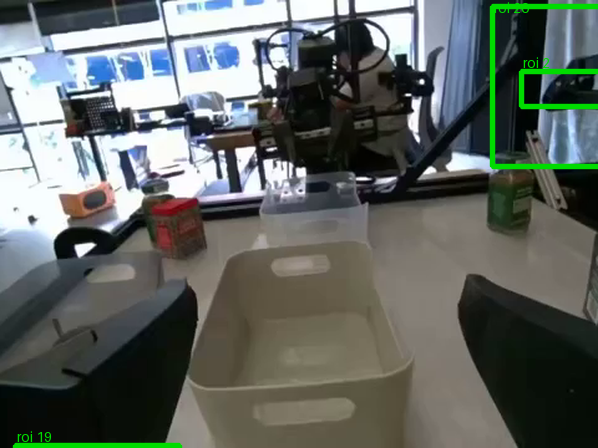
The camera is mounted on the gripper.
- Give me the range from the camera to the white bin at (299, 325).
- Approx. 0.40 m
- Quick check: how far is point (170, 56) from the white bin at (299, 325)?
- Approx. 3.16 m
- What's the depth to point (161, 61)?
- Approx. 3.07 m
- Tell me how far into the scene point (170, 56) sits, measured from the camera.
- Approx. 3.06 m
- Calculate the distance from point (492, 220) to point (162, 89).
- Approx. 3.08 m
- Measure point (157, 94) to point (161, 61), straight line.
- Approx. 0.24 m
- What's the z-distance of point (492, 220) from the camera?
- Approx. 0.56 m
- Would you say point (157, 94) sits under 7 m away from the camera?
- Yes
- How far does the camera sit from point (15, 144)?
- Approx. 3.09 m
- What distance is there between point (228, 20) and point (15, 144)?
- Approx. 1.92 m
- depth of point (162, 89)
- Approx. 3.13 m
